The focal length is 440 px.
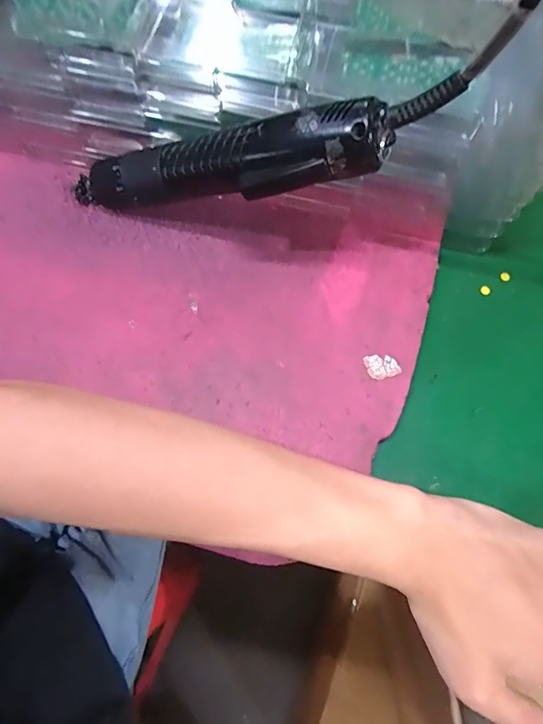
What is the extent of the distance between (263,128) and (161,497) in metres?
0.200

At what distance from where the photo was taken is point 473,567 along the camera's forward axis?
0.221 metres

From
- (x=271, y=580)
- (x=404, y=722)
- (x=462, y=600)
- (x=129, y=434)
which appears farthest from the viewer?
(x=271, y=580)

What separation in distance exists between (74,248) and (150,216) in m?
0.058

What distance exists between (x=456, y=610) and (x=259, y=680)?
0.825 meters

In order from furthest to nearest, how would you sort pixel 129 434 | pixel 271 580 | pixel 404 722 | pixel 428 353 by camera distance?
pixel 271 580 → pixel 404 722 → pixel 428 353 → pixel 129 434

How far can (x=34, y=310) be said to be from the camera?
301mm

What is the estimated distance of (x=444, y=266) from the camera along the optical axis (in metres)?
0.324

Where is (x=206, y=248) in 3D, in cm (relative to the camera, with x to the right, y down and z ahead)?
(-4.6, -8.1, 31.5)

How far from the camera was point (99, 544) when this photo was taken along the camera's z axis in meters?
0.443

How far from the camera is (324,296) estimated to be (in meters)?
0.305

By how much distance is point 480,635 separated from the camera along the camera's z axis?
0.212m

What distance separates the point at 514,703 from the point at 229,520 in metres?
0.168

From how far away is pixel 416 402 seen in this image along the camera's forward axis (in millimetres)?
293

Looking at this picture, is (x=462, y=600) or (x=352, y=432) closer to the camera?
(x=462, y=600)

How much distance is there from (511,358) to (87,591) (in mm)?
400

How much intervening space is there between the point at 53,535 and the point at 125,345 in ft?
0.904

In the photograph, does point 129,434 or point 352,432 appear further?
point 352,432

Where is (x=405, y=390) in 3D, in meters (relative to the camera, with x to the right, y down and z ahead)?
(0.086, 0.019, 0.283)

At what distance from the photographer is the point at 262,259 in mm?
315

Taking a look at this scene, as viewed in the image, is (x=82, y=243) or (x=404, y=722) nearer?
(x=82, y=243)

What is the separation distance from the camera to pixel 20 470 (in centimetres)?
17.7

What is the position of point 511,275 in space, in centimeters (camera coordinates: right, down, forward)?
(17.8, -6.4, 32.6)
